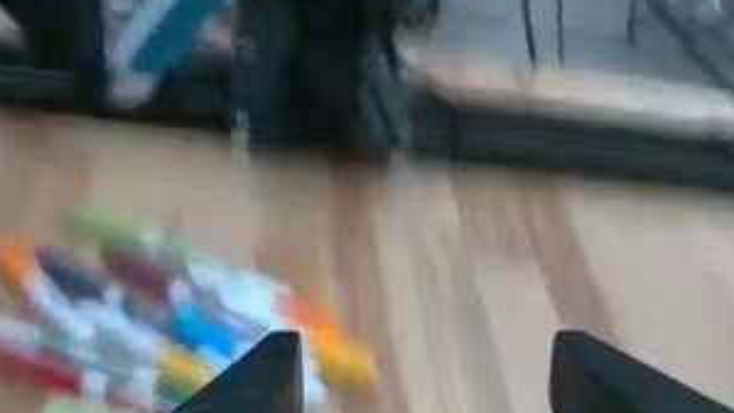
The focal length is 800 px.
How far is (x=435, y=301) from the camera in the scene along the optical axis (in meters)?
0.455

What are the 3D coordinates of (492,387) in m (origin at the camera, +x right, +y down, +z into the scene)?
(0.064, 0.093, 0.411)

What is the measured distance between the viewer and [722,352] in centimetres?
46.7

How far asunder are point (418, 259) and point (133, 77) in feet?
0.940

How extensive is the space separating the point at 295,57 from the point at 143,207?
0.453 ft

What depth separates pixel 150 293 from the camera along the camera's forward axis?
412 mm

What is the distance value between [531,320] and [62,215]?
27.4 cm

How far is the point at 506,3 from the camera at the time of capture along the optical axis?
127.55 inches

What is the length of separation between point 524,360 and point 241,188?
203mm

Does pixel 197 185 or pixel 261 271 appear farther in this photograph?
pixel 197 185

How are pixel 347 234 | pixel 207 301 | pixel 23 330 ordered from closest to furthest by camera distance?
pixel 23 330, pixel 207 301, pixel 347 234

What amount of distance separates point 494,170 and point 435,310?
0.165 meters

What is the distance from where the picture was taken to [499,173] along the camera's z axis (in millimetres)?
578

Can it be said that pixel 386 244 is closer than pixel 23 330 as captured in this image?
No

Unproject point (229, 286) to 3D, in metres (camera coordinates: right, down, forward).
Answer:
(-0.073, 0.042, 0.421)

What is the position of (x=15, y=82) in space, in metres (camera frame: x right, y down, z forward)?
(-0.233, -0.082, 0.522)

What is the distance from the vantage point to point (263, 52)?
1.724 feet

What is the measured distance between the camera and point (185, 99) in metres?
0.534

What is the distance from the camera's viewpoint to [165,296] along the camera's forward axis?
413mm

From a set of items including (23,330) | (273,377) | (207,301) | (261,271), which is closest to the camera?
(273,377)

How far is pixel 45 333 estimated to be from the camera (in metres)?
0.374

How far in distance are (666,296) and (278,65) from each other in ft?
0.944

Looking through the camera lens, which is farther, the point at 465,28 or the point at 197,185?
the point at 465,28
